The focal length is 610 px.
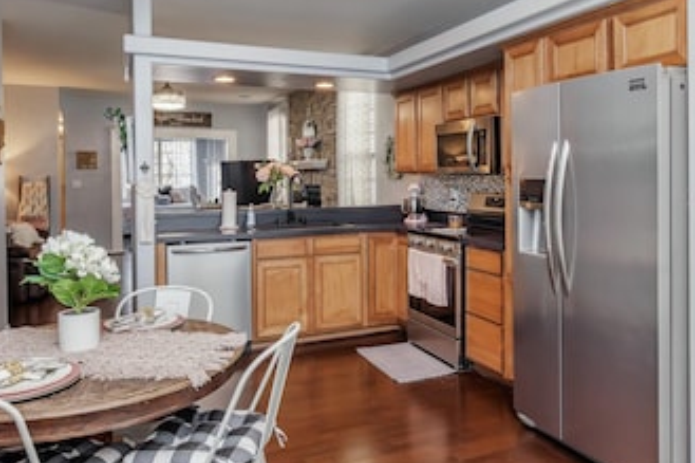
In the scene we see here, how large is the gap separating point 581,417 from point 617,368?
1.14 feet

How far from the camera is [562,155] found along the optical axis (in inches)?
110

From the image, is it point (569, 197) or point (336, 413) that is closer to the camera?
point (569, 197)

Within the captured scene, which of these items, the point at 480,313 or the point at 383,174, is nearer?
the point at 480,313

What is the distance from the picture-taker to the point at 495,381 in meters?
3.93

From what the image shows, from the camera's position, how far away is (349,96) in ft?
23.1

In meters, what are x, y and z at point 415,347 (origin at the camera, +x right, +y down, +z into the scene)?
(0.54, 0.89, 4.77)

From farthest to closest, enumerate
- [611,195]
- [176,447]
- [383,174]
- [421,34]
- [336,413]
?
[383,174], [421,34], [336,413], [611,195], [176,447]

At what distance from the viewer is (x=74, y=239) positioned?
221 centimetres

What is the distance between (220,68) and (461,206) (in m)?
2.24

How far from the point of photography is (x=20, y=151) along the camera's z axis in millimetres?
8674

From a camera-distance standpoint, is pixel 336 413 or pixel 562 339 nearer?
pixel 562 339

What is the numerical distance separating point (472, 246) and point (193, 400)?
2442mm

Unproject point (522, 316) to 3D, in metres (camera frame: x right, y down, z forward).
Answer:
(0.94, 0.44, 3.23)

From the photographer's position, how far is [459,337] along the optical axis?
4.16 meters

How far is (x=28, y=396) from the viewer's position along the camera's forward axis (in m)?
1.78

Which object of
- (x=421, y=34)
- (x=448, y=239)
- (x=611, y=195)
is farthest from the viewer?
(x=421, y=34)

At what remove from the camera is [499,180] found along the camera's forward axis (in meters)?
4.56

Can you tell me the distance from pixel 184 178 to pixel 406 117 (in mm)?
6125

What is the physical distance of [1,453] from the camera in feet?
7.08

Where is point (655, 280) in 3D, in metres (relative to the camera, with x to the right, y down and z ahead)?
(1.25, 0.19, 2.39)

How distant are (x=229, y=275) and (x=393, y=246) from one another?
4.52ft

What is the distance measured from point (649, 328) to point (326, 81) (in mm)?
3187
